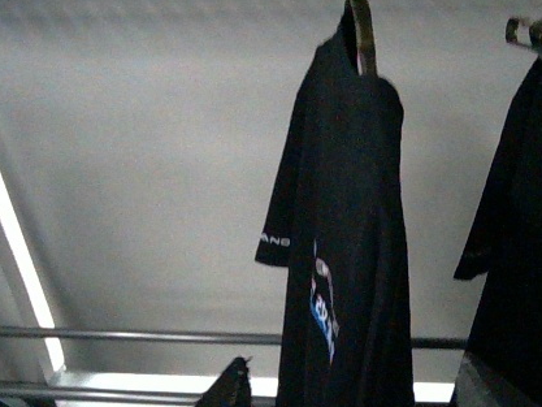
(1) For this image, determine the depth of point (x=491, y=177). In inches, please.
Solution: Around 24.6 inches.
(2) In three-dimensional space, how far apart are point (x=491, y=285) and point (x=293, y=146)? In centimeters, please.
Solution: About 32.9 centimeters.
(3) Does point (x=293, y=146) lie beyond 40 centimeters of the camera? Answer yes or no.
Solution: yes
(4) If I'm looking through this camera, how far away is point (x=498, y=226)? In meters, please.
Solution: 0.629 meters.
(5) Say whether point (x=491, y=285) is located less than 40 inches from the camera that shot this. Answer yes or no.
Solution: yes
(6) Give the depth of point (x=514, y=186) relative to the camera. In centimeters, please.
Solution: Its depth is about 61.0 centimeters.
